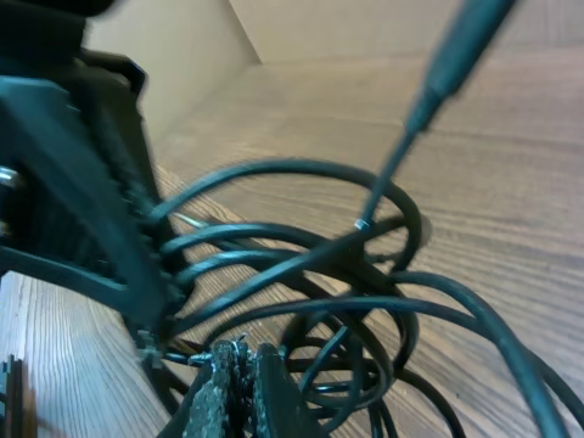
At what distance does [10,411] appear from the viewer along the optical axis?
424 millimetres

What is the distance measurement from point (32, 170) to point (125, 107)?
3.8 centimetres

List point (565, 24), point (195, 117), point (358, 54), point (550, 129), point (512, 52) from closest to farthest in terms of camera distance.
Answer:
1. point (550, 129)
2. point (565, 24)
3. point (512, 52)
4. point (358, 54)
5. point (195, 117)

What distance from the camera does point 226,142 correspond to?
74.4 centimetres

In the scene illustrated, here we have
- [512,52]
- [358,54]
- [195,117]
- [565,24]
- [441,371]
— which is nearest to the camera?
[441,371]

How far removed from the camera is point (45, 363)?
0.509 m

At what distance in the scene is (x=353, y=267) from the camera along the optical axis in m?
0.108

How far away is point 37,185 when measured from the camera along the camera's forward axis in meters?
0.112

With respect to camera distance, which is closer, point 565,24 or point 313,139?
point 565,24

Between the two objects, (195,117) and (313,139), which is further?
(195,117)

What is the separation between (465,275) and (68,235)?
0.947 feet

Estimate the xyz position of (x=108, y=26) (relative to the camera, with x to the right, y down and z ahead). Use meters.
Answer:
(-0.408, -0.430, 0.836)

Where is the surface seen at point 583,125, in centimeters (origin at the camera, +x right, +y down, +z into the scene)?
(25.6, -8.2, 37.2)

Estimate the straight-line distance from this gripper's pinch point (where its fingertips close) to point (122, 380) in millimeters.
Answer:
391

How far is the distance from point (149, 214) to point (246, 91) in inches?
33.33

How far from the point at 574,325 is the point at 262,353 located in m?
0.256

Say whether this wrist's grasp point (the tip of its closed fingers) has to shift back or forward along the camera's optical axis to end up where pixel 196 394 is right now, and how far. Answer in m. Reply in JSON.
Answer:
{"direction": "back", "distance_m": 0.030}

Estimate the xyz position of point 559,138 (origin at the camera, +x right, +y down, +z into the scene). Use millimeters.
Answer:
(237, -72, 374)

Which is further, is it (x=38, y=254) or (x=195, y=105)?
(x=195, y=105)

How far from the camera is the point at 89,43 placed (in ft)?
2.710

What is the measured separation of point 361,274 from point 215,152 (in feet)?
2.175

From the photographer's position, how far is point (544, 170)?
355 millimetres

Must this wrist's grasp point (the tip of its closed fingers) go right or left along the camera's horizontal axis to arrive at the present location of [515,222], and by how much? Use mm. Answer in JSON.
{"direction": "right", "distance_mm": 187}

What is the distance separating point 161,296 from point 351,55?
725 mm

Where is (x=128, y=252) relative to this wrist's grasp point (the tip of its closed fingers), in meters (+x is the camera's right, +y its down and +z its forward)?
(-0.037, -0.025, 0.014)

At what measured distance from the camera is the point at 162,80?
936mm

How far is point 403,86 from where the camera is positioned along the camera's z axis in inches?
22.55
